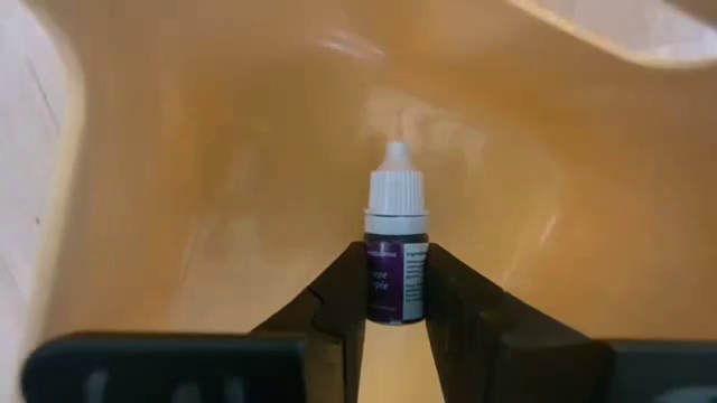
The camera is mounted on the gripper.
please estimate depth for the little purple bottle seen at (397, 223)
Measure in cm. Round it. 10 centimeters.
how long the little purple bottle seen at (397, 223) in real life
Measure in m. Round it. 0.05 meters.
